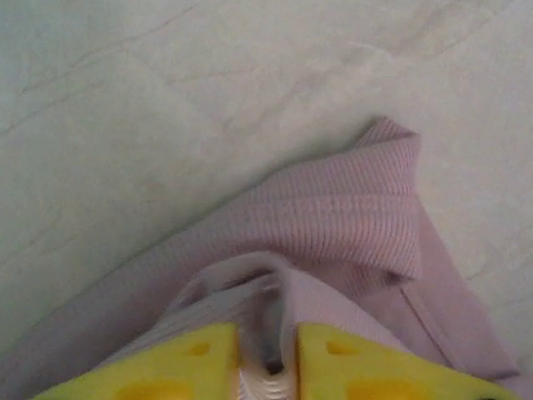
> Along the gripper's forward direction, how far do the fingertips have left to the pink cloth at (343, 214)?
About 6.6 cm
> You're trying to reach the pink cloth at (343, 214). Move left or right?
Right
